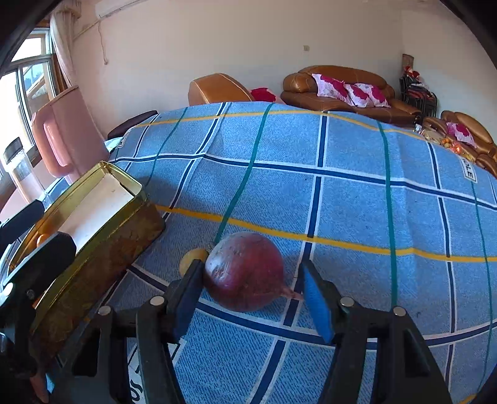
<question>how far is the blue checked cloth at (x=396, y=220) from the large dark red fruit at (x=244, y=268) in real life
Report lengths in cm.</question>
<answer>15.0 centimetres</answer>
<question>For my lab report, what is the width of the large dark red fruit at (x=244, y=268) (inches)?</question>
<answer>1.9 inches</answer>
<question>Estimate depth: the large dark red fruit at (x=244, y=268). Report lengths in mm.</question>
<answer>98 millimetres</answer>
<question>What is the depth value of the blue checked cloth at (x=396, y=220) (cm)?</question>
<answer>14.3 centimetres</answer>
